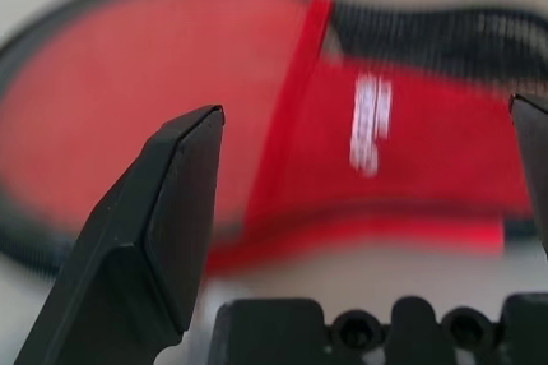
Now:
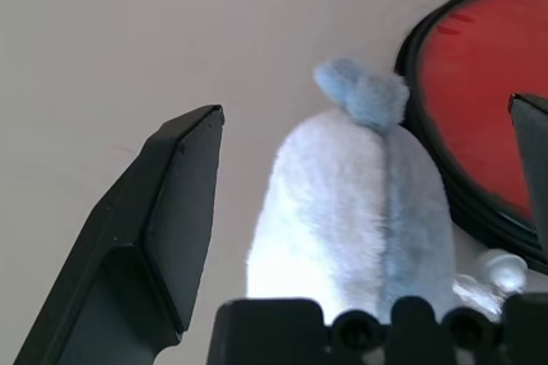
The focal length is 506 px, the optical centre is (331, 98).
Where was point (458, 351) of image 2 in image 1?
on the gripper
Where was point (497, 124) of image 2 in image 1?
hidden
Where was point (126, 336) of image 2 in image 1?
on the gripper
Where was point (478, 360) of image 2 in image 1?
on the gripper
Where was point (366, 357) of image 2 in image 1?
on the gripper
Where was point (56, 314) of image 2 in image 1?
on the gripper
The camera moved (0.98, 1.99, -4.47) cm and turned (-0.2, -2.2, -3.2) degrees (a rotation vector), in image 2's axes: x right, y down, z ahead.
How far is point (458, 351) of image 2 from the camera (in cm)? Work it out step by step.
Match in image 1: it moves with the camera, so can't triangulate
Estimated depth ~ 5.8 cm
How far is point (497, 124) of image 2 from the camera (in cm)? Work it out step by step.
Match in image 1: hidden, so can't triangulate
Estimated depth ~ 24.4 cm
